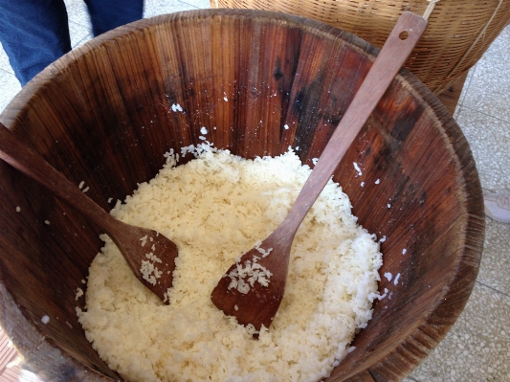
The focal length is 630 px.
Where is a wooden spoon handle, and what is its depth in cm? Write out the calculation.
Location: (360, 109)
Edges: (289, 230), (417, 15)
Apparent size = √((417 − 289)² + (230 − 15)²) = 250 px
True size ≈ 25.2 cm
Distance = focal length × true size ÷ apparent size = 630 × 25.2 ÷ 250 = 63.5 cm
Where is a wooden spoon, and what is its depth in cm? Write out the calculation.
Location: (328, 162)
Edges: (236, 317), (417, 15)
Apparent size = √((417 − 236)² + (317 − 15)²) = 352 px
True size ≈ 36.7 cm
Distance = focal length × true size ÷ apparent size = 630 × 36.7 ÷ 352 = 65.7 cm
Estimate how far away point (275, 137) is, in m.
0.773
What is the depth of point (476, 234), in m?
0.548
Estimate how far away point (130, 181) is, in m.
0.750
